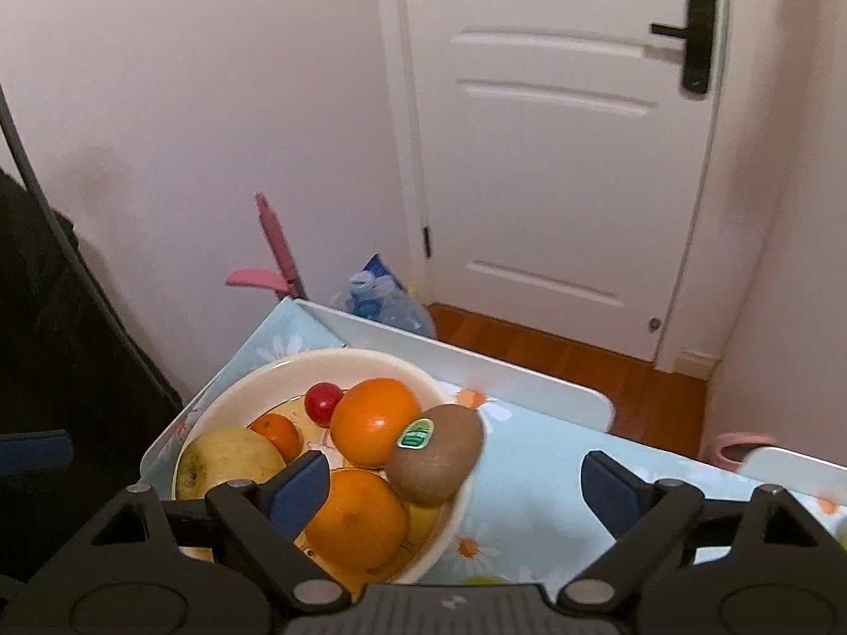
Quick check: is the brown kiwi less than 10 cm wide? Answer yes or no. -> yes
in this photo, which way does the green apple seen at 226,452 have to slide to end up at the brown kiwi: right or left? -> right
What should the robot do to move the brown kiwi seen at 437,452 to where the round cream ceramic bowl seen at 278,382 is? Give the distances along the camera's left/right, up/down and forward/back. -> left: 12.5 cm / up: 2.9 cm / forward: 9.9 cm
